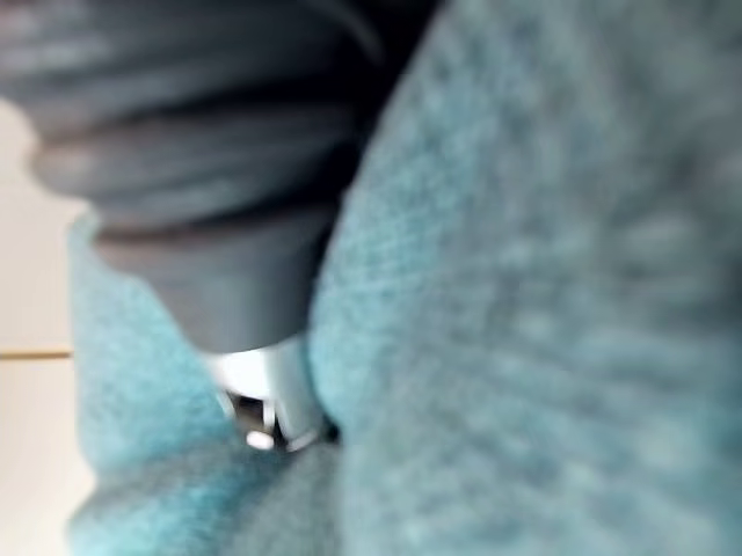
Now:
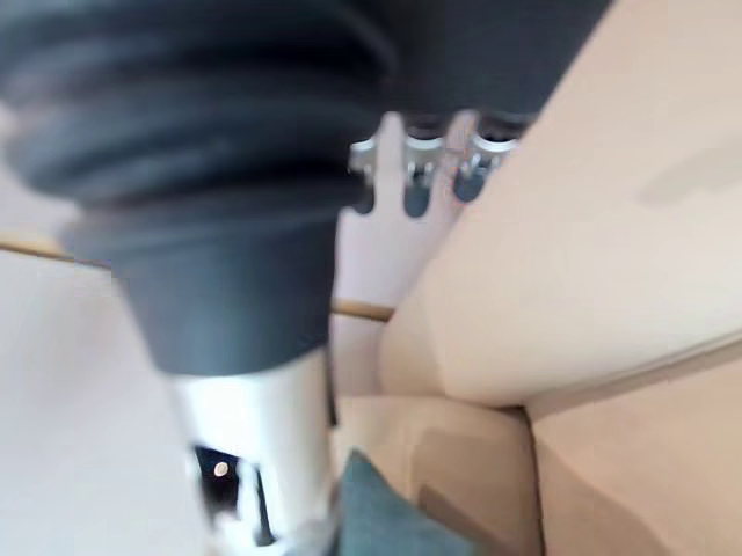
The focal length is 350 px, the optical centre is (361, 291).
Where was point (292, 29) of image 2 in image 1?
on the gripper
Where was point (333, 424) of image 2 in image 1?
on the gripper
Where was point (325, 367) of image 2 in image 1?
on the gripper
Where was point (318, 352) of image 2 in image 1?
on the gripper
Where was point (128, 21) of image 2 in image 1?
on the gripper
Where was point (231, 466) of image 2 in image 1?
on the gripper
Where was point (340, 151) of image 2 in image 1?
on the gripper
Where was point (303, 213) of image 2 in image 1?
on the gripper
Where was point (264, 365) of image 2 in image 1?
on the gripper
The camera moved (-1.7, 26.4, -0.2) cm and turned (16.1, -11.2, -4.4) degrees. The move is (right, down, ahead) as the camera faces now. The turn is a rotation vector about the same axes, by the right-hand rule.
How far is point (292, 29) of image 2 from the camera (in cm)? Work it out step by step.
Same point in image 1: it moves with the camera, so can't triangulate
Depth by eye: about 4.7 cm
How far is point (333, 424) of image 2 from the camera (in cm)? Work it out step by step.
Same point in image 1: it moves with the camera, so can't triangulate
Depth by eye: about 8.3 cm
